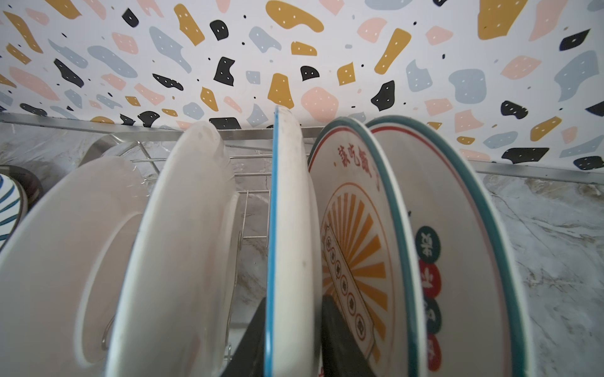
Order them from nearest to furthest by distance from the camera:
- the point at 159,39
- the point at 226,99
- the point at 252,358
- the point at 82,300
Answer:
the point at 252,358, the point at 82,300, the point at 159,39, the point at 226,99

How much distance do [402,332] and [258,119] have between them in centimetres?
35.1

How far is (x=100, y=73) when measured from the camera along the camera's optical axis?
0.335 meters

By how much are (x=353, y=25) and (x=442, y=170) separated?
0.730ft

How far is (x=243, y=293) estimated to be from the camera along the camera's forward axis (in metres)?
0.249

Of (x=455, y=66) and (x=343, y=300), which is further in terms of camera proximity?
(x=455, y=66)

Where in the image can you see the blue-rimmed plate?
(287, 228)

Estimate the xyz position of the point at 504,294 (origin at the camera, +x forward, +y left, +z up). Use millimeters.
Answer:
(68, -67, -33)

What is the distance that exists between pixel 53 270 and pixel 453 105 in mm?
417

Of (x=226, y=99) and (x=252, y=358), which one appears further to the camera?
(x=226, y=99)

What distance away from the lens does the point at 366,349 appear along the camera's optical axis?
0.336ft

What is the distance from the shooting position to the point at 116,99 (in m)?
0.374

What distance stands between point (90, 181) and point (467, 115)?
0.423 m

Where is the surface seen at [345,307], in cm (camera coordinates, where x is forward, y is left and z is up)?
(12.7, -2.9, -6.8)

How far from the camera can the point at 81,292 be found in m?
0.121

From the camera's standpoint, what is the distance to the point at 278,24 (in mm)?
249

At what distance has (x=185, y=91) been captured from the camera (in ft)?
1.124

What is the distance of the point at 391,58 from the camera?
0.261 m
